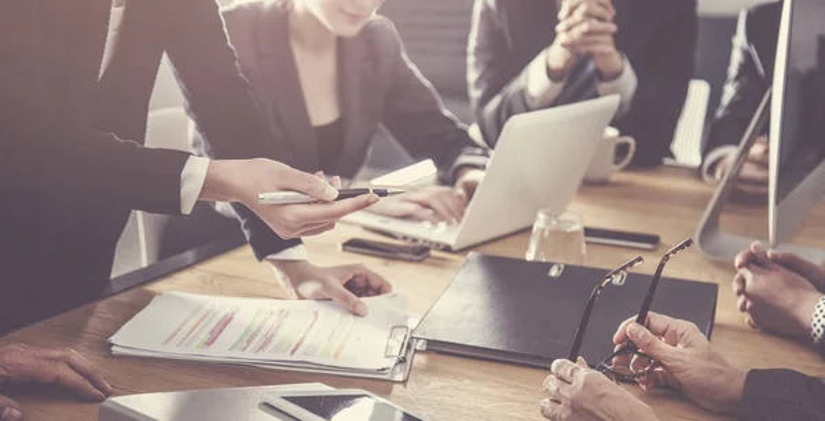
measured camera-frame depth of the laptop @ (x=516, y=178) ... 1473 millimetres.
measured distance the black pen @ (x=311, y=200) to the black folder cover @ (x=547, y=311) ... 246 millimetres.
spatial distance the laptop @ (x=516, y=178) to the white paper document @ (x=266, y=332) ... 424 millimetres.
